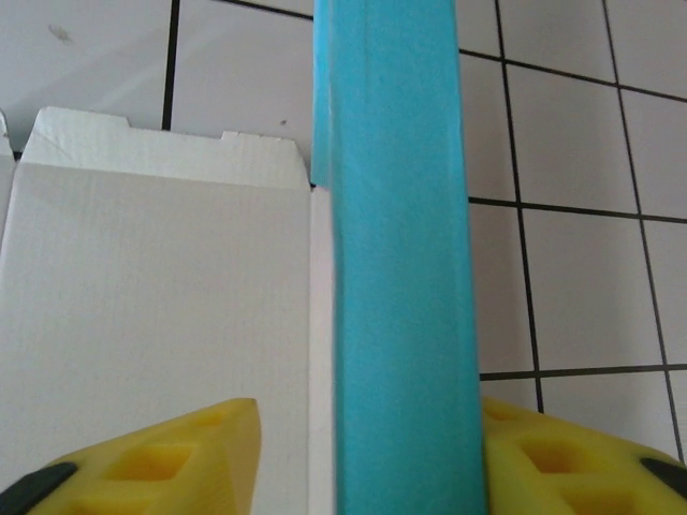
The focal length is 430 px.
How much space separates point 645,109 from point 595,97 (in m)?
0.047

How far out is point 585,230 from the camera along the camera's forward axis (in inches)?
10.59

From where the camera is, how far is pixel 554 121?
280 millimetres

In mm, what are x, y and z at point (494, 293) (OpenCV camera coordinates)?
(85, 18, 239)

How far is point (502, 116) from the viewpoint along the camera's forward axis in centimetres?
26.7

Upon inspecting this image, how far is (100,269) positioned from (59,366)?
0.042 metres

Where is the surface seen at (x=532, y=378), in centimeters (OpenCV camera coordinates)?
(10.6, 6.5, 23.6)

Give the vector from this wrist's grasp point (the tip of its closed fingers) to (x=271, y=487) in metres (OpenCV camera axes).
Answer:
(-0.034, 0.064, 0.091)

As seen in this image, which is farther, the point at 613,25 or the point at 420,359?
the point at 613,25

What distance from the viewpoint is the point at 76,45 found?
7.73 inches

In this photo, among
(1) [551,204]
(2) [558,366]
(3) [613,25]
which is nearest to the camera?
(2) [558,366]

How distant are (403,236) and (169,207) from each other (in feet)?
0.508

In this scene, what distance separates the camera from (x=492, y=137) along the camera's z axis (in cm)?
26.1

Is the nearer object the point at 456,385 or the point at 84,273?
the point at 456,385

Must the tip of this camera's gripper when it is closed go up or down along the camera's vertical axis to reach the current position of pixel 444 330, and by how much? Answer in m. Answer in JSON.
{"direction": "up", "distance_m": 0.023}

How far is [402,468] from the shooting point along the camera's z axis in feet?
0.208

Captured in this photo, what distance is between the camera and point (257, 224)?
0.674ft

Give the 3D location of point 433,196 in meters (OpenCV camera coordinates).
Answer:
(0.015, -0.011, 0.073)

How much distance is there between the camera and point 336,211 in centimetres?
7.1

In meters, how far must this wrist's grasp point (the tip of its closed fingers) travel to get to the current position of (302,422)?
0.110

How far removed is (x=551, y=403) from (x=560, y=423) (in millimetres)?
188

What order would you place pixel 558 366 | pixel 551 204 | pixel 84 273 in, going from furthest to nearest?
pixel 551 204 > pixel 558 366 > pixel 84 273

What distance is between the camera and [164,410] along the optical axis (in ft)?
0.584

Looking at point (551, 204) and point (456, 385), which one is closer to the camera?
point (456, 385)

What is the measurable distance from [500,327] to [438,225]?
18.4 centimetres

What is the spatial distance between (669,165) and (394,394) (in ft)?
1.127

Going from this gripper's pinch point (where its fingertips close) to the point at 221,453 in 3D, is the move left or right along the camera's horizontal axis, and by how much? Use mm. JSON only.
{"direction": "left", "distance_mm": 22}
